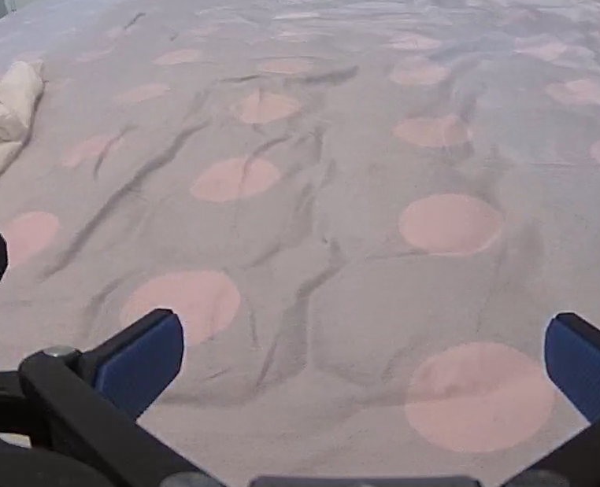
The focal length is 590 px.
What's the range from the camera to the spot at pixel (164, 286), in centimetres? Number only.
36.2

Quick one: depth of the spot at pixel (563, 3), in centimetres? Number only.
86.5

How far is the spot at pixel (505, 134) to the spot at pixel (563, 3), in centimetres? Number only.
55.4

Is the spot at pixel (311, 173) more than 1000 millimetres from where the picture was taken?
No.

